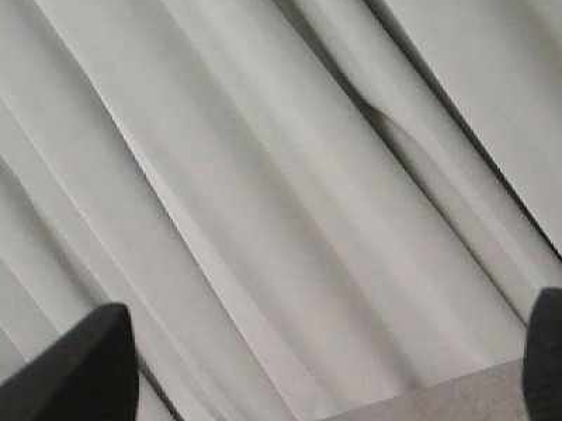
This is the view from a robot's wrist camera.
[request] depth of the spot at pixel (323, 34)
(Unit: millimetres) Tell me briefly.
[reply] Roughly 692 millimetres from the viewpoint.
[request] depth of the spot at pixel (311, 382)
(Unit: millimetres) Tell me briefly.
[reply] Roughly 876 millimetres from the viewpoint.
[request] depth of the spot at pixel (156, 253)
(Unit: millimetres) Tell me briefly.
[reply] Roughly 929 millimetres from the viewpoint.
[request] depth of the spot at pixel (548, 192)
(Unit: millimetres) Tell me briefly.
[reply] Roughly 602 millimetres from the viewpoint.
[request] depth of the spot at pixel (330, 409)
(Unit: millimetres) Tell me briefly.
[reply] Roughly 882 millimetres from the viewpoint.
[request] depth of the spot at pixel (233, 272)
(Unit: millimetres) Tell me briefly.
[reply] Roughly 853 millimetres from the viewpoint.
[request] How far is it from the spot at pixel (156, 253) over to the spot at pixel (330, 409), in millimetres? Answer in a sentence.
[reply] I'd say 301 millimetres.
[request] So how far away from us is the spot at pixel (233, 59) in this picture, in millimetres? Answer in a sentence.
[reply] The depth is 759 millimetres.
